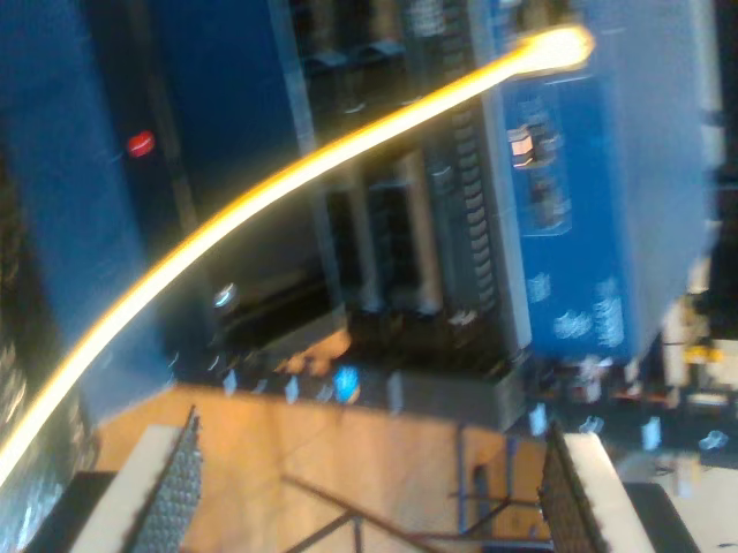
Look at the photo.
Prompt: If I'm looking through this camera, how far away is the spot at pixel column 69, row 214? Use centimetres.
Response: 36.2 centimetres

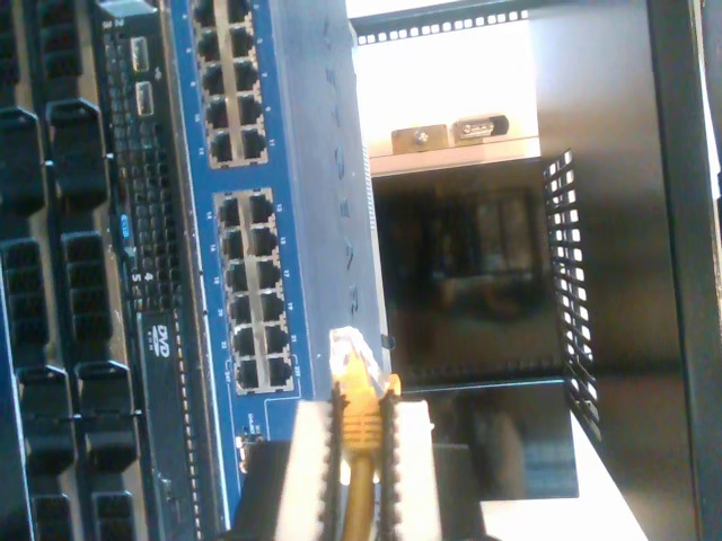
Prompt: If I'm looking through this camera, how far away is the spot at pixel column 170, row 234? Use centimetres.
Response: 28.8 centimetres

